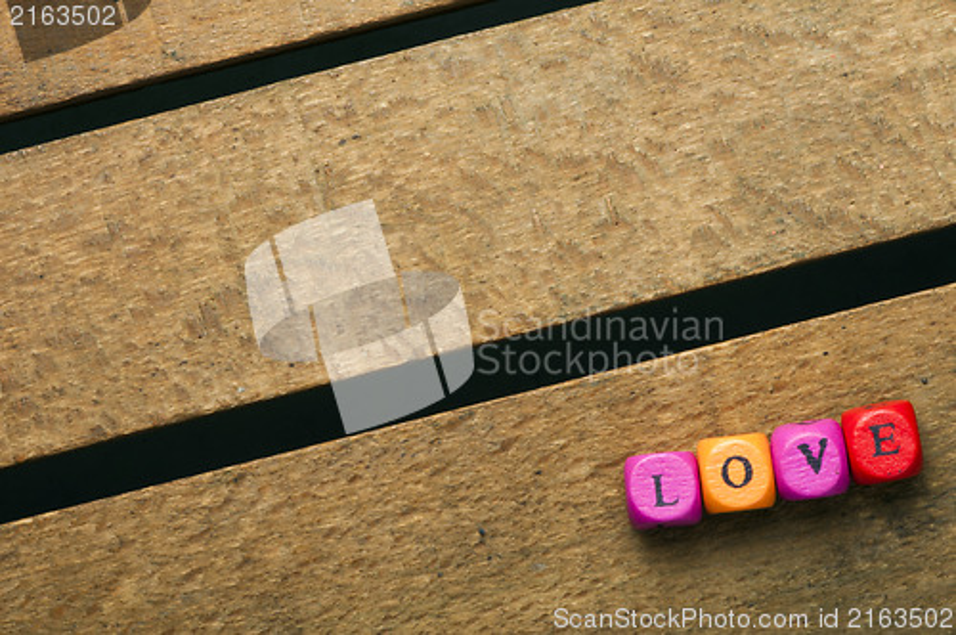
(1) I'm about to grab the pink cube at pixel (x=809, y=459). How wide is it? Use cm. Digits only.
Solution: 1.0
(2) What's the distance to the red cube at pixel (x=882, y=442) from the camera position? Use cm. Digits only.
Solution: 19.1
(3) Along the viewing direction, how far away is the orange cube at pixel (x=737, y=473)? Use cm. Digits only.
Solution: 19.1
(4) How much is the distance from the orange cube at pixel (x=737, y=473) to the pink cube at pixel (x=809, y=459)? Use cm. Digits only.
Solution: 1.0
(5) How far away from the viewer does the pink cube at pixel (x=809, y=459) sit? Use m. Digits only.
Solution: 0.191
